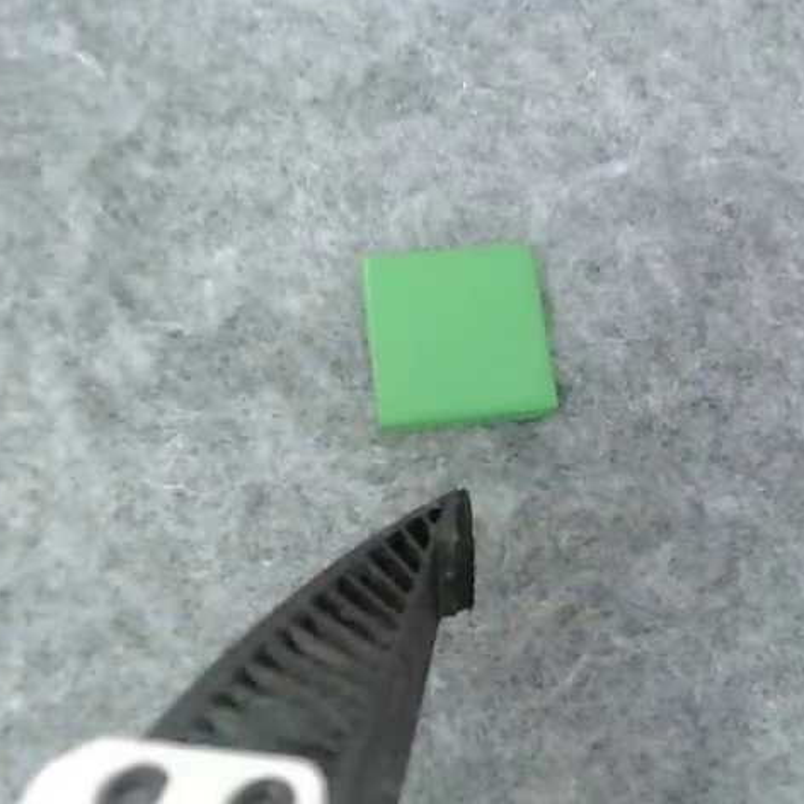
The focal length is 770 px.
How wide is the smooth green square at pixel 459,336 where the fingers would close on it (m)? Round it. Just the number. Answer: 0.04
